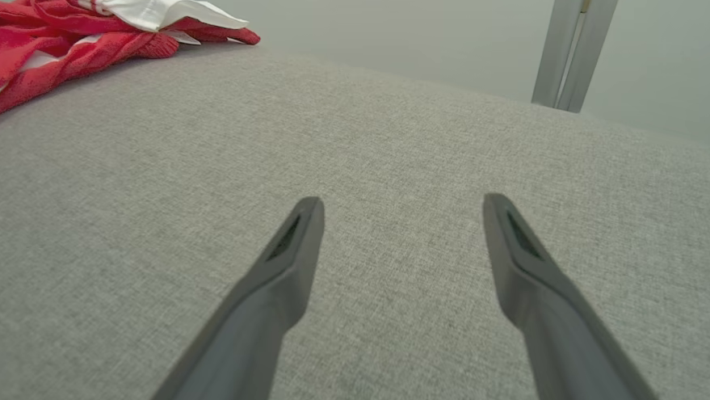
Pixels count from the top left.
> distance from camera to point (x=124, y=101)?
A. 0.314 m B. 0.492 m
A.
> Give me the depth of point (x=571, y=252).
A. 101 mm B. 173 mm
B.
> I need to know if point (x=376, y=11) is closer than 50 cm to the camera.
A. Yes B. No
B.
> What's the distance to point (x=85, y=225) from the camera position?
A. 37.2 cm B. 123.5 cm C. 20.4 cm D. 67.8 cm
C.
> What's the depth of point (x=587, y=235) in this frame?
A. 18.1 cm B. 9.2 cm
A.
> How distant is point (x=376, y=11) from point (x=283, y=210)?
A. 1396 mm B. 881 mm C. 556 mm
C.
